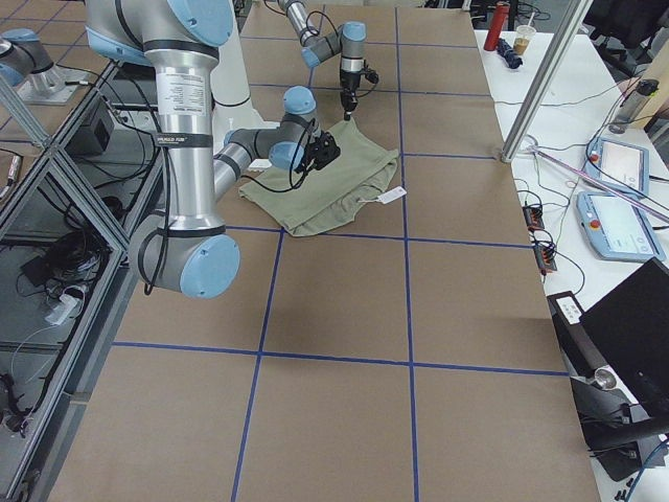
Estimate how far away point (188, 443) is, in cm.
89.9
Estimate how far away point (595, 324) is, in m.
0.974
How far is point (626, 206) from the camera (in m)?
1.410
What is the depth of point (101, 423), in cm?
92.6
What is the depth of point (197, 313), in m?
1.087
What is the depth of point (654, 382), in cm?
85.0
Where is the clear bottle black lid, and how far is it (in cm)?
(632, 101), 162.5 cm
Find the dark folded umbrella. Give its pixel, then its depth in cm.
(504, 48), 203.8 cm
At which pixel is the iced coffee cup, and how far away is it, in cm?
(525, 33), 200.7 cm
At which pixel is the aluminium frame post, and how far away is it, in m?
(571, 23), 1.027 m
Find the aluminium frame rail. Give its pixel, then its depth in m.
(50, 145), 1.543 m
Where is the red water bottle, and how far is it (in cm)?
(499, 19), 194.5 cm
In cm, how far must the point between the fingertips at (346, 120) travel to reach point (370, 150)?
16.1
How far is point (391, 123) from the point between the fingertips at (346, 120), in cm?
19.2
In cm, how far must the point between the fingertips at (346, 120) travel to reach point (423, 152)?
32.6
